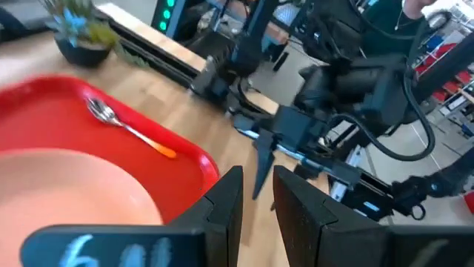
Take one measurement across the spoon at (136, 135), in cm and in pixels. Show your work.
Physical size ≈ 17.4 cm
Opposite edges: (86, 100), (168, 157)
Size in the image = √((168 − 86)² + (157 − 100)²) = 100 px
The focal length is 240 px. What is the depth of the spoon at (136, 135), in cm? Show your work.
Distance from the camera = focal length × physical size / size in the image = 240 × 17.4 / 100 = 41.8 cm
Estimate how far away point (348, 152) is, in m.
0.617
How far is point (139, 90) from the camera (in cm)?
51.7
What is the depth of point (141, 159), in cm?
40.5
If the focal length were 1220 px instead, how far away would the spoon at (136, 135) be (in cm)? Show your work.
Distance from the camera = focal length × physical size / size in the image = 1220 × 17.4 / 100 = 212.3 cm
